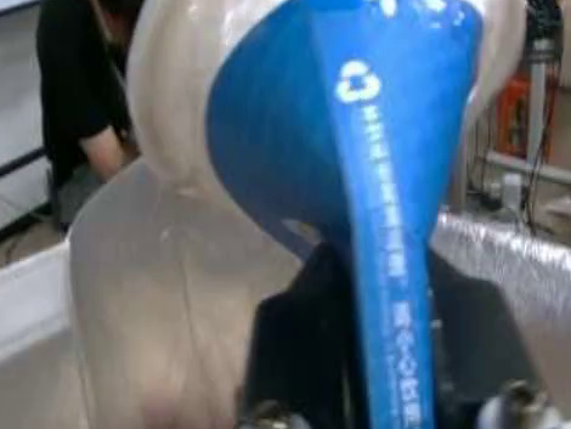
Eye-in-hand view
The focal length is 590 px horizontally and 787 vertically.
### From this vantage point, how far off is pixel (219, 88)? (Unit: metres)
around 0.15 m

### Estimate the camera's range to pixel (17, 86). (Unit: metres)
around 2.65 m

### Where along the depth axis is pixel (62, 122), counting from the camera? (Unit: metres)
around 1.66 m

### Is it pixel (7, 176) or pixel (256, 39) that's farther from the camera?
pixel (7, 176)

